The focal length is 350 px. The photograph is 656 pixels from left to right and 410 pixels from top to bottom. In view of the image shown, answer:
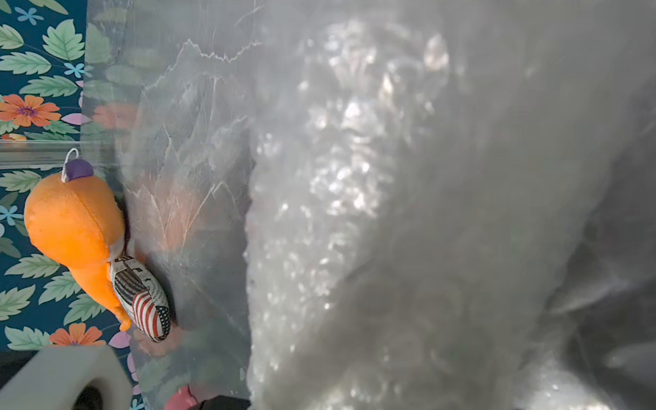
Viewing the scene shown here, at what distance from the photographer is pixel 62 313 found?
721mm

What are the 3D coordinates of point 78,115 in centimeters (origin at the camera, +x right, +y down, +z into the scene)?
(-48.3, -16.0, 77.9)

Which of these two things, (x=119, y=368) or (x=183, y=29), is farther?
(x=183, y=29)

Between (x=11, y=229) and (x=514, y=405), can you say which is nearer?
(x=514, y=405)

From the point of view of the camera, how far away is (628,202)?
82 millimetres

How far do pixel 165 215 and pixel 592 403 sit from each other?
1.288 ft

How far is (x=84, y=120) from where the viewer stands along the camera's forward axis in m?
0.713

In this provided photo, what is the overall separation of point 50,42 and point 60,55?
0.025 metres

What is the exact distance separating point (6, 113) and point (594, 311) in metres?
0.914

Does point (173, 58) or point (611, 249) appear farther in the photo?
point (173, 58)

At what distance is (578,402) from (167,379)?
1.679 ft

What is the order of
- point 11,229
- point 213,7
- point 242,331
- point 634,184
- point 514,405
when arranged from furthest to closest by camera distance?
1. point 11,229
2. point 242,331
3. point 213,7
4. point 514,405
5. point 634,184

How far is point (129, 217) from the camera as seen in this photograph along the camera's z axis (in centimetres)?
52.9

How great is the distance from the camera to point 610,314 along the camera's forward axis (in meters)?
0.086

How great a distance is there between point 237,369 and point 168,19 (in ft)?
0.890

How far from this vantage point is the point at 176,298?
406 millimetres

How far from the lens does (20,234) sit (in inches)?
29.12

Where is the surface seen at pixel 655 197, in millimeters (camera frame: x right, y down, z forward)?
(81, -2, 78)

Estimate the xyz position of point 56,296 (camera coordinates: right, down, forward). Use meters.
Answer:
(-0.503, 0.164, 0.727)

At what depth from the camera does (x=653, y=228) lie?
0.257 feet

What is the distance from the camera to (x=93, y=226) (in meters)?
0.485

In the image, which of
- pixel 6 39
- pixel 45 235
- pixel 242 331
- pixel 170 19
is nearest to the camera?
pixel 242 331
